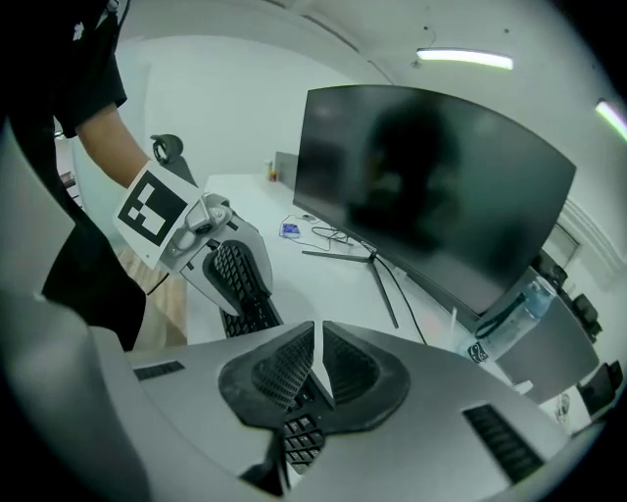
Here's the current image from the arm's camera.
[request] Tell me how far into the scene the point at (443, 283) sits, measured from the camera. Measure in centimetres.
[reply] Approximately 25.5 cm.
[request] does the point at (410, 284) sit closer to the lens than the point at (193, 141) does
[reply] Yes.
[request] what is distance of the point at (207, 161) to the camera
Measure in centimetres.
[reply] Approximately 142.3 cm.
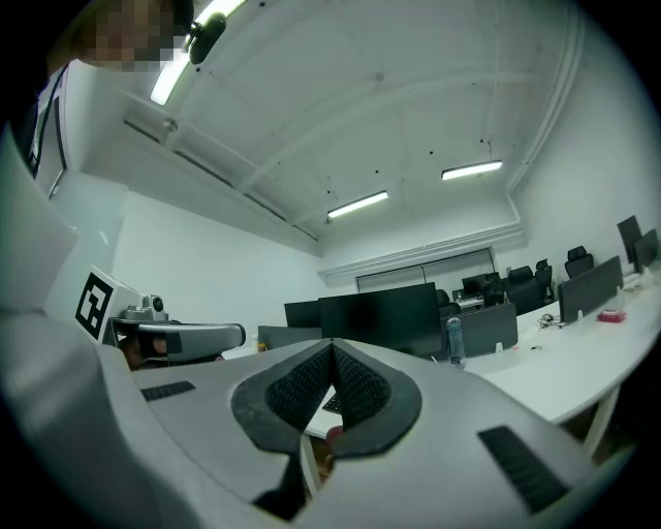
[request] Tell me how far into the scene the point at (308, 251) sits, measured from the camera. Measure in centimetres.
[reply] Approximately 424.1 cm.
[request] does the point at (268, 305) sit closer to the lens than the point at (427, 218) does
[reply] Yes.
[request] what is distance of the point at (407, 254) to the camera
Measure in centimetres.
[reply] Approximately 338.1 cm.
